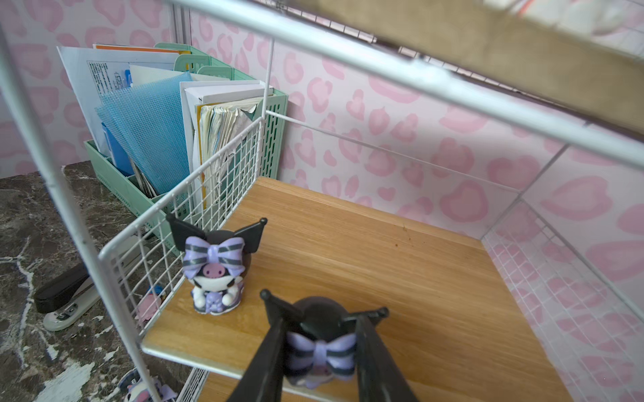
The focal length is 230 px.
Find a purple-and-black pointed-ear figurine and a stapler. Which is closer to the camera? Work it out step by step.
Purple-and-black pointed-ear figurine: pixel (218, 250), depth: about 12.1 cm
Stapler: pixel (68, 295), depth: about 31.0 cm
Compare the depths: 12.1 < 31.0
Answer: purple-and-black pointed-ear figurine
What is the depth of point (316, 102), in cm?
48.0
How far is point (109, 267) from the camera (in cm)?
9.4
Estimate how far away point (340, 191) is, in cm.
52.5
